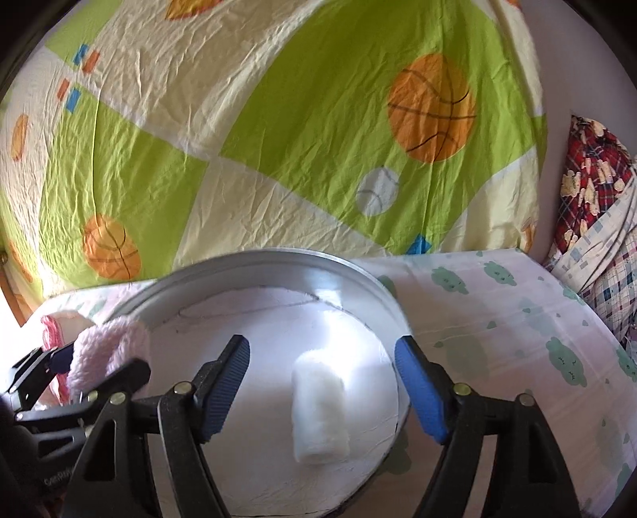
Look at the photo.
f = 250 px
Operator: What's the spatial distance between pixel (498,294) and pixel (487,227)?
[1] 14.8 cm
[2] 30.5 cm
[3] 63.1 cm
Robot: 1
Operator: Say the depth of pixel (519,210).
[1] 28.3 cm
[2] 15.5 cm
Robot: 1
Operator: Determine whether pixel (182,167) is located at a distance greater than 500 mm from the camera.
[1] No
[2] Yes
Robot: 1
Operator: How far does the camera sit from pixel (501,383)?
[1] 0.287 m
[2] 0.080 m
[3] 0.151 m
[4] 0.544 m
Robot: 3
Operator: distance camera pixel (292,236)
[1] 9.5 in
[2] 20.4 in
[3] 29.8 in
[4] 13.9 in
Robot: 4
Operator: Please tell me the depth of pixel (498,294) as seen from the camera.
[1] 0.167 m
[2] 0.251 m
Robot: 2
